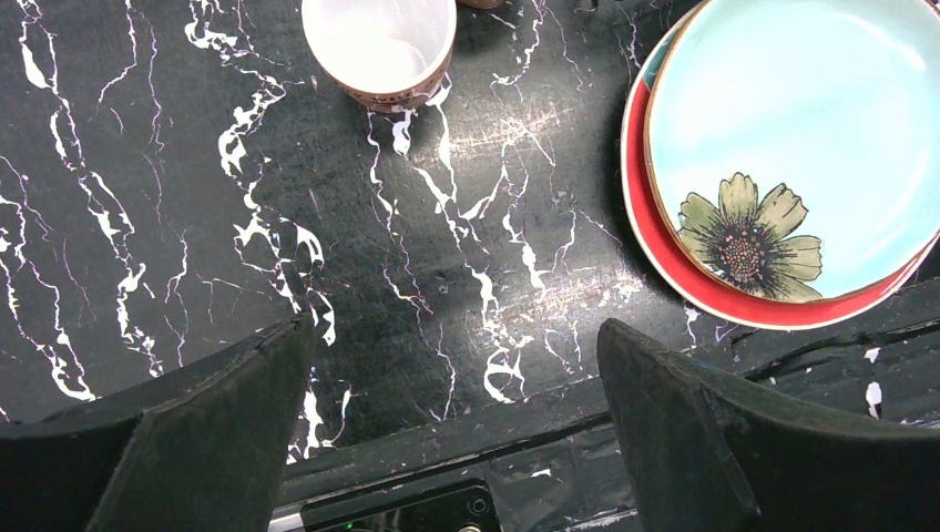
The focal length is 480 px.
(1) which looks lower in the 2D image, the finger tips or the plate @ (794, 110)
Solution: the finger tips
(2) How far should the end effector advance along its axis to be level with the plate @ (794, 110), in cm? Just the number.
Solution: 18.0
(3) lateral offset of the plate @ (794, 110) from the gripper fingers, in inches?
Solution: right 8.2
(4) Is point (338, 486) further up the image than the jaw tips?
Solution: no
